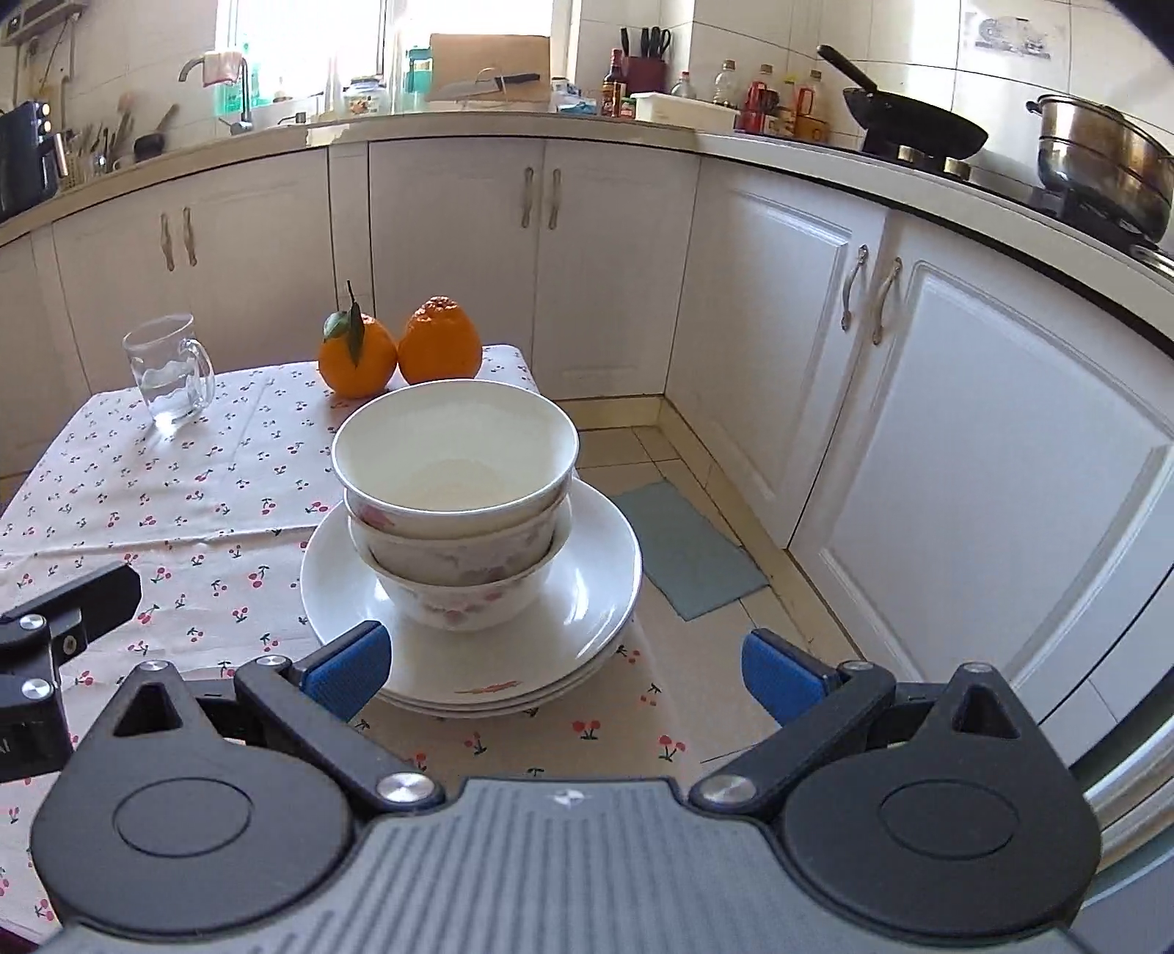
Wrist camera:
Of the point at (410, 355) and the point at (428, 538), the point at (410, 355) is lower.
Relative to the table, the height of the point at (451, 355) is 4 cm.
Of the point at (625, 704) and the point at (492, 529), the point at (492, 529) is higher.
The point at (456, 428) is 10 cm above the table.
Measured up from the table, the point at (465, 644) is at 3 cm.
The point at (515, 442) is 10 cm above the table.
